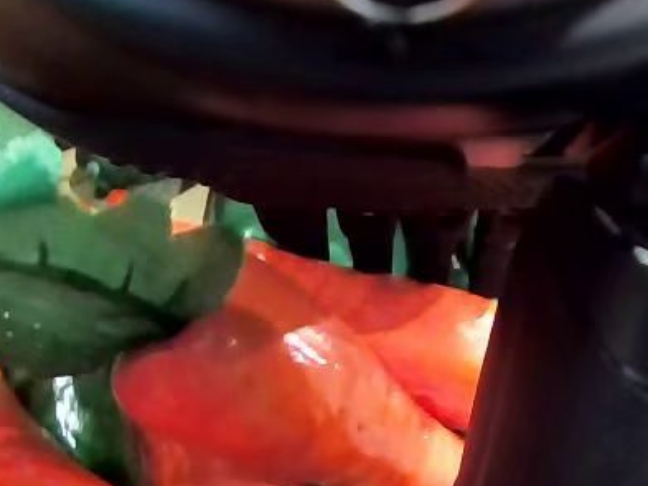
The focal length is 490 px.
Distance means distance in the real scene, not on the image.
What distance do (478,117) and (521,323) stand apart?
0.025m

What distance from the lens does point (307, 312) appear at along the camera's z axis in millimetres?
100

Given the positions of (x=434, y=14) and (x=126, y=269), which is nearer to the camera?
(x=434, y=14)

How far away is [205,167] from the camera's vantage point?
71 mm

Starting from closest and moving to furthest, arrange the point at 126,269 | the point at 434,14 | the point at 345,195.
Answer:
1. the point at 434,14
2. the point at 345,195
3. the point at 126,269

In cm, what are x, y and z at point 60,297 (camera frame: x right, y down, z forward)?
(-5.3, 1.2, 11.1)

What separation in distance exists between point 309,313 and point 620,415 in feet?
0.216

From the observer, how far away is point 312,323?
9.8 cm

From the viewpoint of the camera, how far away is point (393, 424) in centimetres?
9.7

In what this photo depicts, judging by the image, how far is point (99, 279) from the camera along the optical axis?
4.28 inches

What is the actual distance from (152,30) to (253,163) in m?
0.021

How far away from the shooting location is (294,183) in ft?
0.240

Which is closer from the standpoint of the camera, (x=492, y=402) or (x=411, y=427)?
(x=492, y=402)

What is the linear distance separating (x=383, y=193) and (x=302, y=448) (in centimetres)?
5.4

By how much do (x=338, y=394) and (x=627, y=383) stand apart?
0.061m

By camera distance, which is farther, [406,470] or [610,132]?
[406,470]

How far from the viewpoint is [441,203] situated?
0.240 ft

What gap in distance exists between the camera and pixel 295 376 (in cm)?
9.3

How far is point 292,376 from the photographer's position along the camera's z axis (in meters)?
0.093

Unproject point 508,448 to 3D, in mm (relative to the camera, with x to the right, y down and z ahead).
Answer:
(23, 26, 56)

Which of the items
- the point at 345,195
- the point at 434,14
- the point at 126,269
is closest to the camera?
the point at 434,14

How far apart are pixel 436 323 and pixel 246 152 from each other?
58 mm

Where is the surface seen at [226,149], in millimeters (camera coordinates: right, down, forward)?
(-12, -12, 66)
